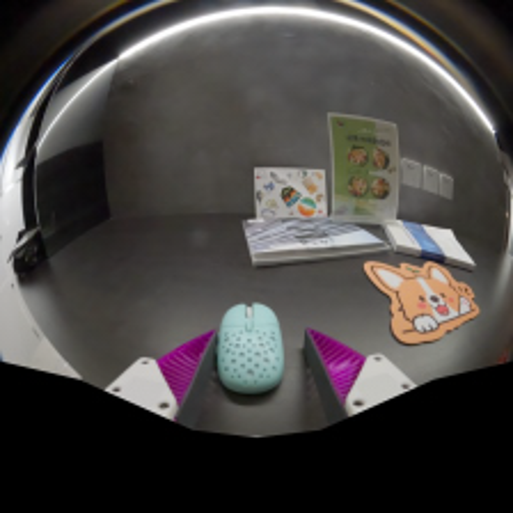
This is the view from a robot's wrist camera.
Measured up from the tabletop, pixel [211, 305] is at 0 in.
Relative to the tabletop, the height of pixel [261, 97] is 15 in.
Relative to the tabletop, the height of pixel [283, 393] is 0 in.
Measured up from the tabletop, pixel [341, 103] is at 15 in.
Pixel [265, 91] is 16 in above the tabletop.
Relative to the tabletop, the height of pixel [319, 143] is 9 in.
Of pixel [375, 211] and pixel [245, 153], pixel [375, 211] is lower.
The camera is 7 in above the tabletop.
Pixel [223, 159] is 7 in above the tabletop.
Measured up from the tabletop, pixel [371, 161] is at 8 in.
